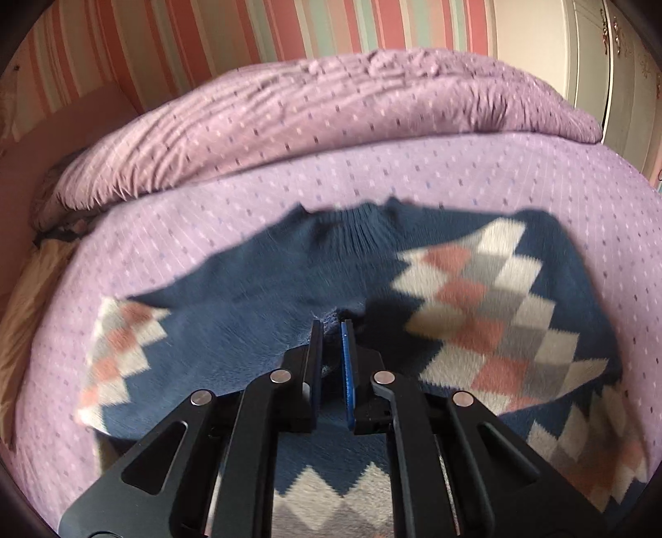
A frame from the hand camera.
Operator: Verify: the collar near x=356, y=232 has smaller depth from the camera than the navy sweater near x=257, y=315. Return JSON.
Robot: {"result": false}
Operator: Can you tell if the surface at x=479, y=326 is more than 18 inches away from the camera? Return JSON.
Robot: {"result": false}
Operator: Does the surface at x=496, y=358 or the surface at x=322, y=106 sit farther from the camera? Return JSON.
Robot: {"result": "surface at x=322, y=106"}
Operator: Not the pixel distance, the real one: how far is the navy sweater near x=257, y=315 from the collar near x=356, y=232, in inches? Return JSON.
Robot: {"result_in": 5.4}
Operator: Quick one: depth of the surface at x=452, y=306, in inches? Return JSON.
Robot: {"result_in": 7.8}
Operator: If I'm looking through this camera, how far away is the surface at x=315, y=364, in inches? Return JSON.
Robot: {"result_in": 3.4}
